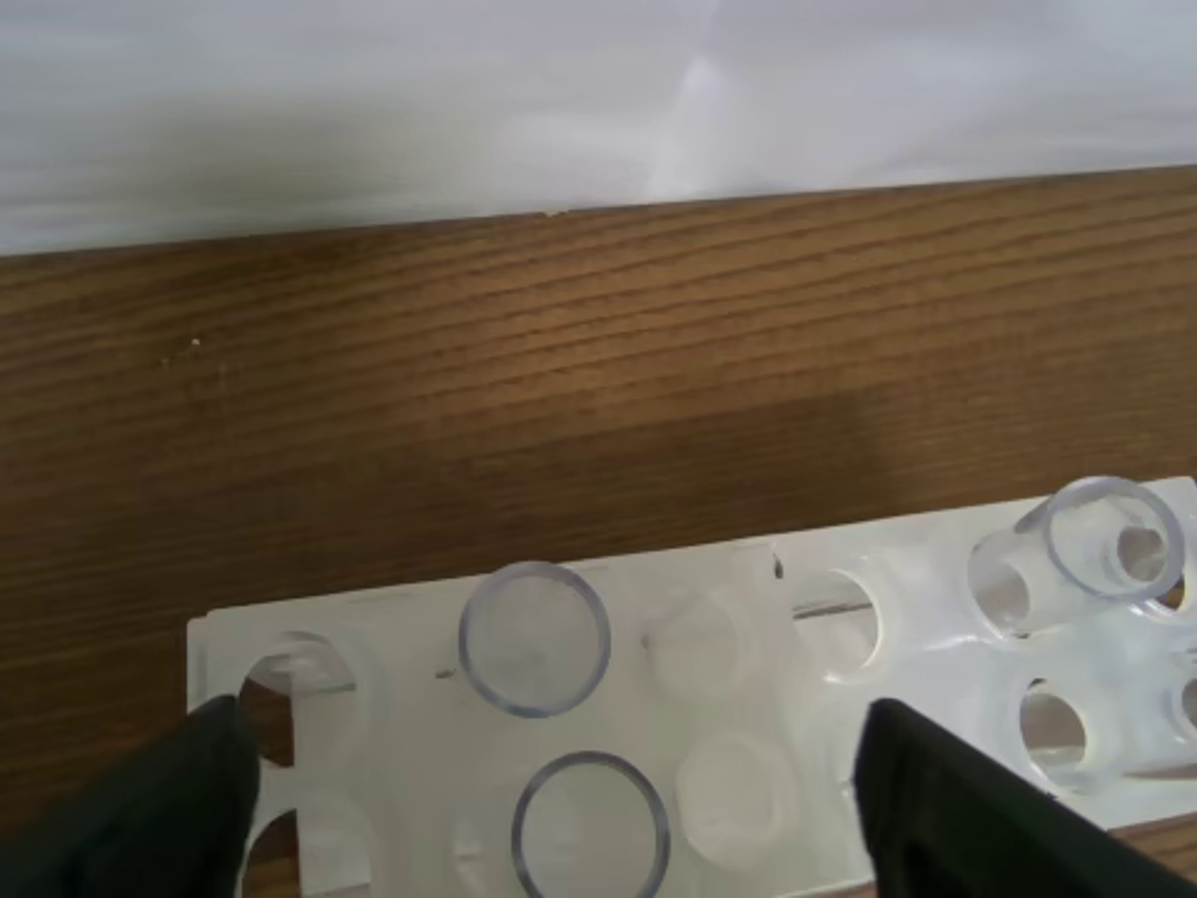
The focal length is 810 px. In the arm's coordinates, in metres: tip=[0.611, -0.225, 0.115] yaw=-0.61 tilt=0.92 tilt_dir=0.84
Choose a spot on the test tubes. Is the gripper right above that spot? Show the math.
Test tubes: pixel (529, 632)
Spot straight below the gripper: (531, 766)
Gap right in the image ≈ -0.002 m
Gap up in the image ≈ 0.019 m
Image right, in the arm's axes = (cos(yaw), sin(yaw)) = (cos(-0.61), sin(-0.61)) = (0.820, -0.573)
Image up, in the arm's axes = (-sin(yaw), cos(yaw)) = (0.573, 0.820)
Move = gap right × image right + gap up × image up = -0.002 × (0.820, -0.573) + 0.019 × (0.573, 0.820) = (0.009, 0.017) m
Goal = tip + move = (0.611, -0.225) + (0.009, 0.017) = (0.620, -0.208) m
Distance to move = √(0.009² + 0.017²) = 0.019 m
Lined up (within 0.02 m)? 0.019 < 0.02, so yes
